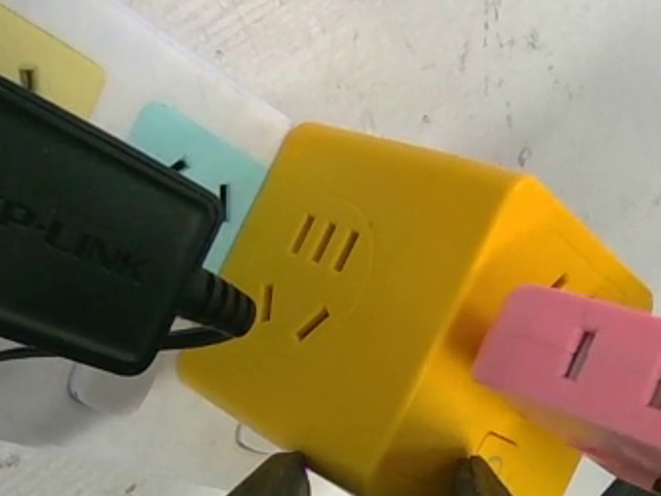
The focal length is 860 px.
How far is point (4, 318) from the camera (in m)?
0.097
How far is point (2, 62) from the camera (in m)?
0.134
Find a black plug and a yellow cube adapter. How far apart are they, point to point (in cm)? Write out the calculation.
Black plug: pixel (10, 223), depth ~ 9.4 cm
Yellow cube adapter: pixel (396, 233), depth ~ 14.5 cm
Difference in the image plane ~ 4.3 cm
Depth difference = 14.5 - 9.4 = 5.1 cm
Distance = sqrt(difference in the image plane**2 + depth difference**2) = sqrt(4.3**2 + 5.1**2) = 6.7 cm
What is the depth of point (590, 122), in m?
0.288
